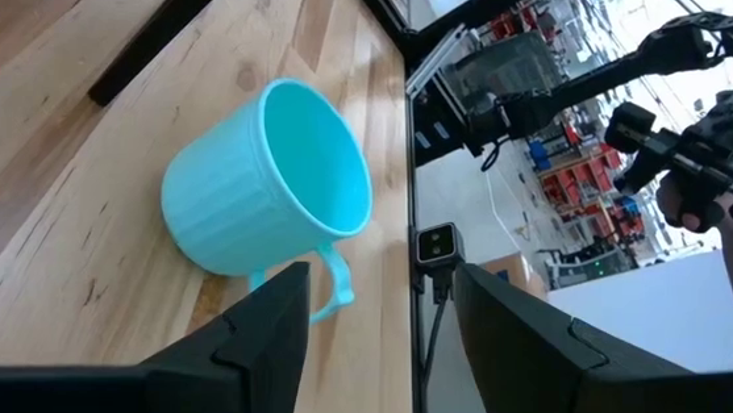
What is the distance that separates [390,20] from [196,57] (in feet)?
1.648

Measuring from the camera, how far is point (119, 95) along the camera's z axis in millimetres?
241

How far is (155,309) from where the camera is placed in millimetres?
212

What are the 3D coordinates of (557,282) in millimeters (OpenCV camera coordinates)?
(1817, 723, 4113)

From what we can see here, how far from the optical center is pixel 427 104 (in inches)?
32.99

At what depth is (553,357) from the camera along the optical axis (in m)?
0.063

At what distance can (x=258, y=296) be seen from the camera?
0.276ft

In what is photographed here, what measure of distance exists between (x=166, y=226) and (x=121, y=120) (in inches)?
2.60

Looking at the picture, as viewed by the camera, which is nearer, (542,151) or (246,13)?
(246,13)

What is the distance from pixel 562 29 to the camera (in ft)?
12.986

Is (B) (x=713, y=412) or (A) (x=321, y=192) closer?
(B) (x=713, y=412)

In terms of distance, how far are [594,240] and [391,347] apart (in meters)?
4.444

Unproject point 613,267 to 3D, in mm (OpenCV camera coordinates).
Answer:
(2294, 569, 4011)

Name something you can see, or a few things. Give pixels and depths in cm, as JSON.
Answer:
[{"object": "teal mug", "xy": [263, 179], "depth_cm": 18.5}]

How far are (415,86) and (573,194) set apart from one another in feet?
13.869

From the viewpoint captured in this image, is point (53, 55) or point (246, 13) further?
point (246, 13)

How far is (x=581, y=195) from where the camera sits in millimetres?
4398

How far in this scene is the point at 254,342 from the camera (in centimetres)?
6.7
